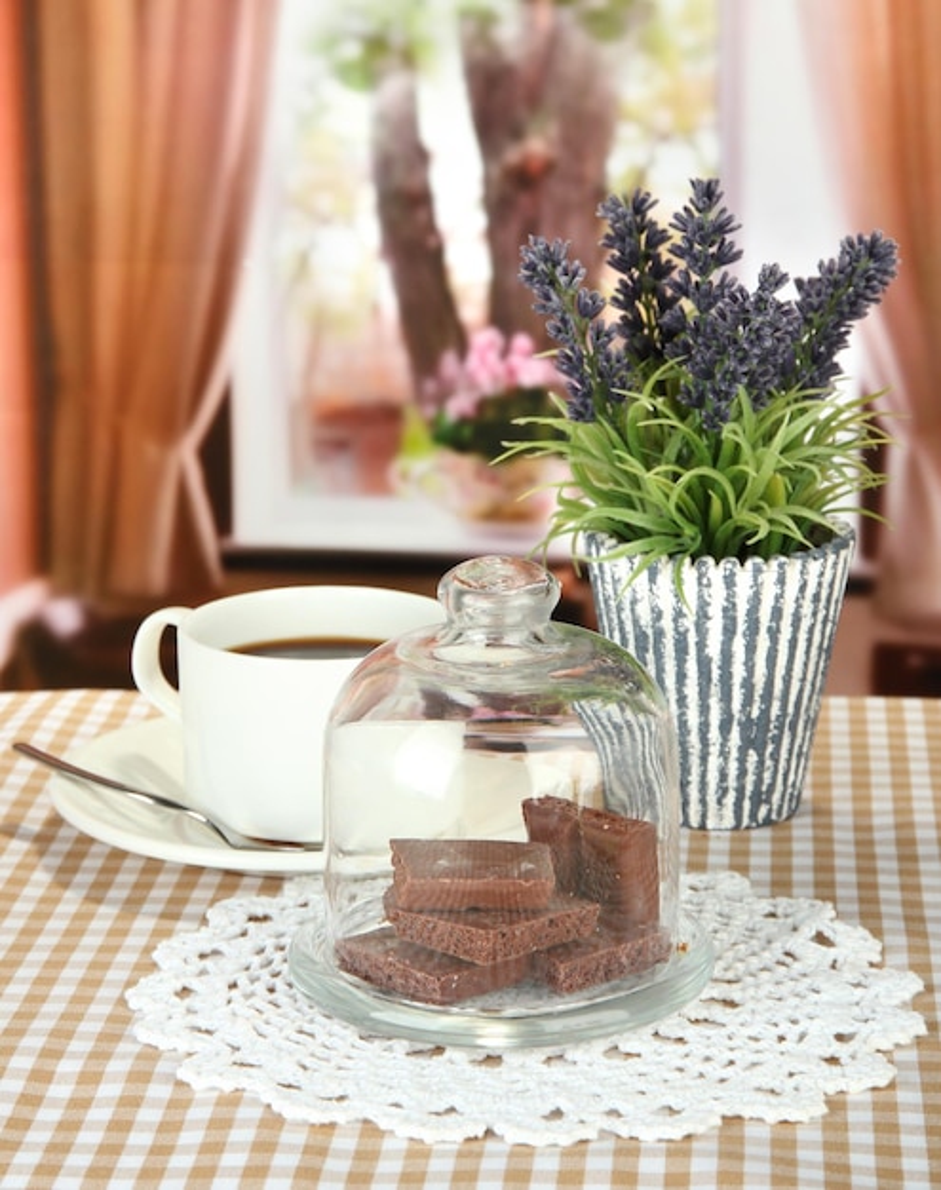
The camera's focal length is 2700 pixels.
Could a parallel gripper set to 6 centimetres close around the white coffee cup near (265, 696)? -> no
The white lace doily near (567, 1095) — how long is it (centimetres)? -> 23.0 centimetres
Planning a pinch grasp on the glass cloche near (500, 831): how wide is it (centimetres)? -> 15.0 centimetres
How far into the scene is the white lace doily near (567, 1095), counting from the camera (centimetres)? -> 76.5 centimetres
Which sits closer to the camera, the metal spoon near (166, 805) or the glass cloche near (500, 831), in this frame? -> the glass cloche
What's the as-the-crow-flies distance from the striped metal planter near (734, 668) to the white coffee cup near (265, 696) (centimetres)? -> 17.7 centimetres
